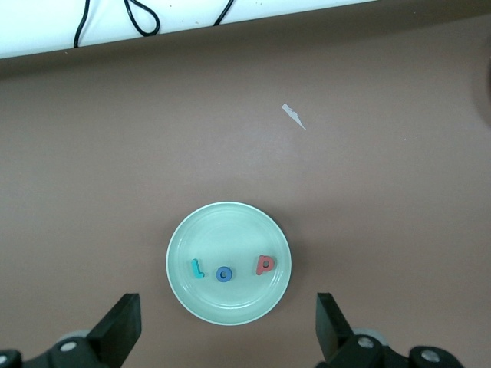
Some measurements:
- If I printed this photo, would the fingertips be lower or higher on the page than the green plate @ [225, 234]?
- lower
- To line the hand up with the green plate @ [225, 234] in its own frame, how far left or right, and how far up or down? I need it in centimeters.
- 2.6 centimetres to the left, 4.3 centimetres down
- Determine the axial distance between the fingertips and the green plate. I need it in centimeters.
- 32.0 centimetres
